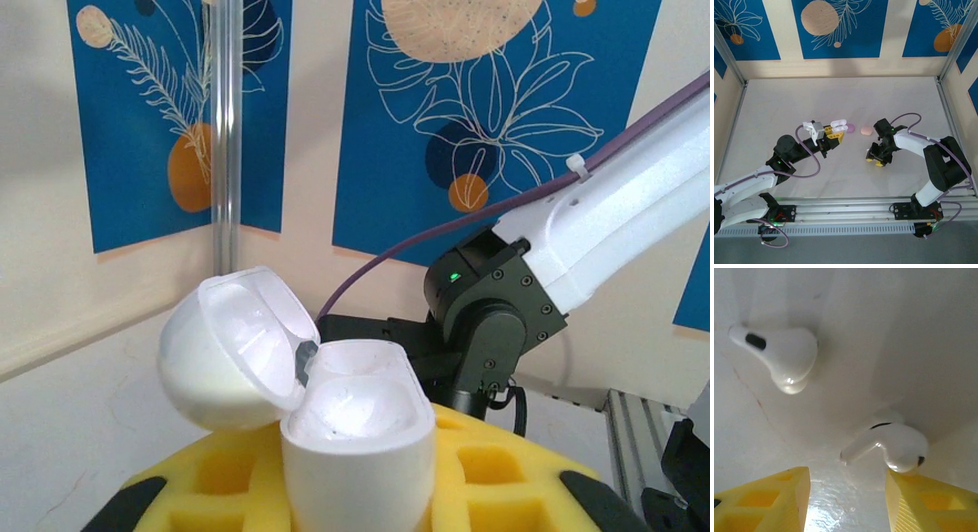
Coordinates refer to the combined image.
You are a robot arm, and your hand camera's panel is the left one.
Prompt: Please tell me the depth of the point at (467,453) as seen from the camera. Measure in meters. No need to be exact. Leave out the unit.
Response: 0.07

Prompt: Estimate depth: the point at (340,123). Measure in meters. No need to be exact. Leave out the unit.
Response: 0.74

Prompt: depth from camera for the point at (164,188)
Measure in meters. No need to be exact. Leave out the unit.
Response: 0.74

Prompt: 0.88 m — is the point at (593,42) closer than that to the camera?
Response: Yes.

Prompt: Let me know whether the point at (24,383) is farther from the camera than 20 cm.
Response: Yes.

